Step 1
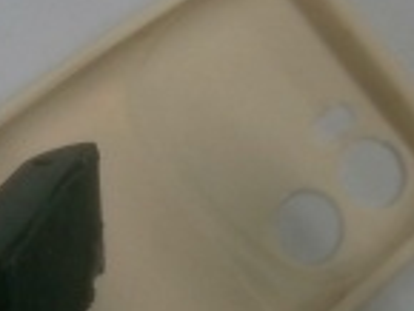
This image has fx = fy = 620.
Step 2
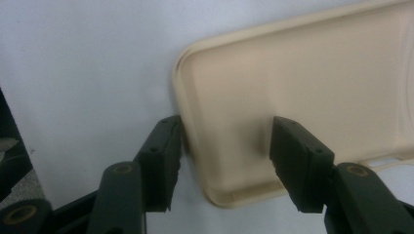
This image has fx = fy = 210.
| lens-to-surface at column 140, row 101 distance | 105 mm |
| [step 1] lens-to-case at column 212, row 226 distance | 143 mm |
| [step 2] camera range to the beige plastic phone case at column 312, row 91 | 115 mm |
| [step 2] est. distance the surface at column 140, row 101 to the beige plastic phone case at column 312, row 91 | 91 mm |
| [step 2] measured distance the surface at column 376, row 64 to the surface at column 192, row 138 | 106 mm |
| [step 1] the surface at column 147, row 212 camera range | 142 mm |
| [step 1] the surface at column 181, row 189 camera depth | 143 mm |
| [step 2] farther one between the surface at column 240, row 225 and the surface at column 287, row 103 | the surface at column 240, row 225 |
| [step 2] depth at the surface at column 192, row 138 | 112 mm |
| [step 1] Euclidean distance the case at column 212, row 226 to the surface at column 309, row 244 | 23 mm |
